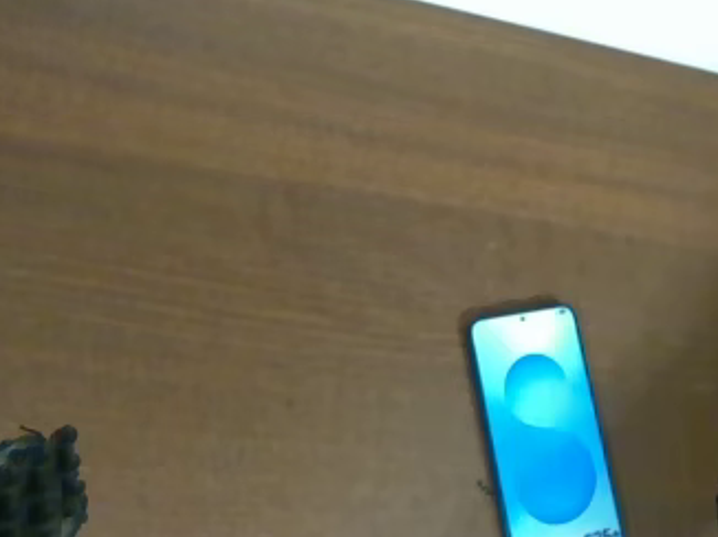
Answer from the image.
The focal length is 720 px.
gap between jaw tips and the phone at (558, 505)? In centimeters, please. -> 37.6 centimeters
